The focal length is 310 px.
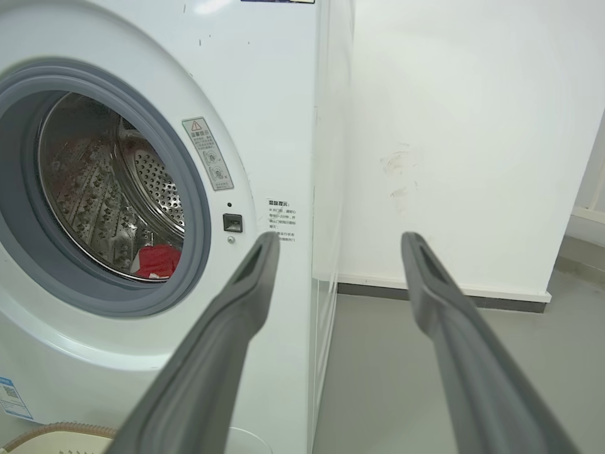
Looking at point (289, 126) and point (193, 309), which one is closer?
point (289, 126)

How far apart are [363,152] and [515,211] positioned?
499 mm

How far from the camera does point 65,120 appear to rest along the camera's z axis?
0.580 m

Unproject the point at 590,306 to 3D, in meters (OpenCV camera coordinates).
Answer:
(1.020, 0.286, 0.980)

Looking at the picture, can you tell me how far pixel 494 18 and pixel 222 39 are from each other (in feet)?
2.623

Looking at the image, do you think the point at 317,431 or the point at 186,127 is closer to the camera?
the point at 186,127

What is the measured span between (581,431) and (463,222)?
0.578 metres

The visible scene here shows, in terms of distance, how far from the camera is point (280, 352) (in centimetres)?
42.3

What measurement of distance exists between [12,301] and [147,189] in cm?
41.9

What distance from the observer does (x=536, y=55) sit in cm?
73.0

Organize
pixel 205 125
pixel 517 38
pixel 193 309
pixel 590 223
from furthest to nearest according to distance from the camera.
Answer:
pixel 590 223 > pixel 517 38 > pixel 193 309 > pixel 205 125

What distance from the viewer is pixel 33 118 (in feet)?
1.510

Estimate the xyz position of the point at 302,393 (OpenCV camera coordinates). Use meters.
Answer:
(-0.001, 0.240, 0.449)

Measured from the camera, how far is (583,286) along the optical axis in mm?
1097

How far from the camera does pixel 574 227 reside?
1323mm

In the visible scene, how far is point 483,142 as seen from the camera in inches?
32.90

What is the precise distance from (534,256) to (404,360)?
21.51 inches

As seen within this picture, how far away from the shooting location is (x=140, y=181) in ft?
2.843

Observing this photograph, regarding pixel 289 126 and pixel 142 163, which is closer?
pixel 289 126

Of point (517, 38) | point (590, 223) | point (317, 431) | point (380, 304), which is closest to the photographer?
point (317, 431)

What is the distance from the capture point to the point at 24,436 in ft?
1.557

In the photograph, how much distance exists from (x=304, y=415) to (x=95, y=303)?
0.354 metres

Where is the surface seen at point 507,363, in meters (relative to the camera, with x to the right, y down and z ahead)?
(0.043, 0.029, 0.061)
